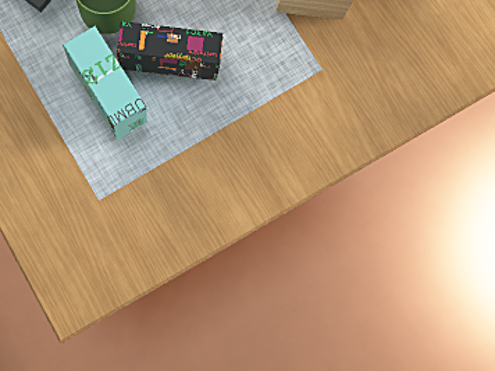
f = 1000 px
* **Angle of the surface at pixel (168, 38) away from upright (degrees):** 90 deg
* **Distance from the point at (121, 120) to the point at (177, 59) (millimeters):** 72 millimeters
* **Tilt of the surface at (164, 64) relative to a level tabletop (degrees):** 89 deg
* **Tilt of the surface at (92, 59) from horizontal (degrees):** 0 deg
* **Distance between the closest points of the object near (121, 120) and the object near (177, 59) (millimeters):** 4 millimeters
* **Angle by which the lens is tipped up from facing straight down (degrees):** 10 deg
